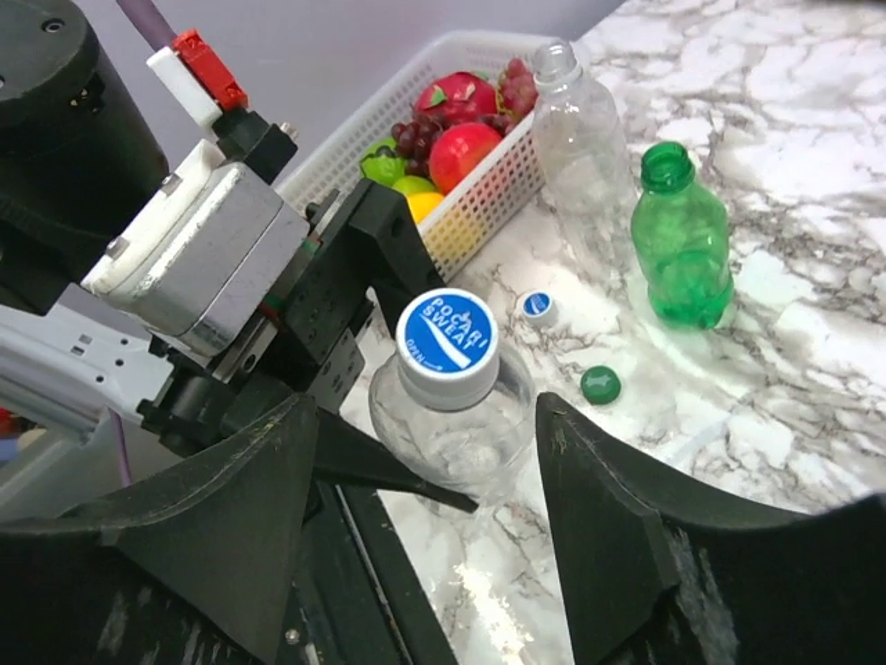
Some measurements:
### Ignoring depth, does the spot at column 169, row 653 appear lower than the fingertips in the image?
Yes.

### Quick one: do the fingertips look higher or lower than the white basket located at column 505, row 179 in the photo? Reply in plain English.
In the photo, the fingertips appear lower than the white basket located at column 505, row 179.

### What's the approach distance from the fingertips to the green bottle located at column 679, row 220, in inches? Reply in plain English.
The forward offset of the green bottle located at column 679, row 220 from the gripper's fingertips along the tool axis is 7.5 in.

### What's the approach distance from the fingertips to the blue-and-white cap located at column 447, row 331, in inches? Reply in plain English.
The forward offset of the blue-and-white cap located at column 447, row 331 from the gripper's fingertips along the tool axis is 0.7 in.

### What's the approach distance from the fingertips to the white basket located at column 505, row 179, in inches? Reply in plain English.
The forward offset of the white basket located at column 505, row 179 from the gripper's fingertips along the tool axis is 15.0 in.

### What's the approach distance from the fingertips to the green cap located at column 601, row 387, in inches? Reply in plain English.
The forward offset of the green cap located at column 601, row 387 from the gripper's fingertips along the tool axis is 6.3 in.

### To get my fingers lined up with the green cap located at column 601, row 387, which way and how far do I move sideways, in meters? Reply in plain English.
To line the gripper up with the green cap located at column 601, row 387, it needs to move 0.128 m right.

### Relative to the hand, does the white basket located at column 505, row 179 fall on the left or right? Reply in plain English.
The white basket located at column 505, row 179 is positioned to the gripper's right.

